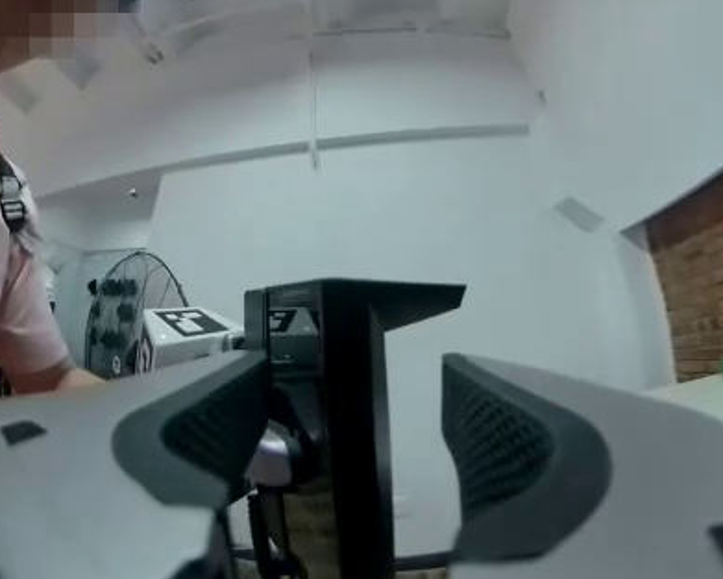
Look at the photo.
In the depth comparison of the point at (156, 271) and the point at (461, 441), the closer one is the point at (461, 441).
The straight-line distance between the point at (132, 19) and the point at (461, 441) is 283 cm.
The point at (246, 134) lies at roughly 132 cm from the camera.
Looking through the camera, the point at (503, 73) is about 129 cm away.
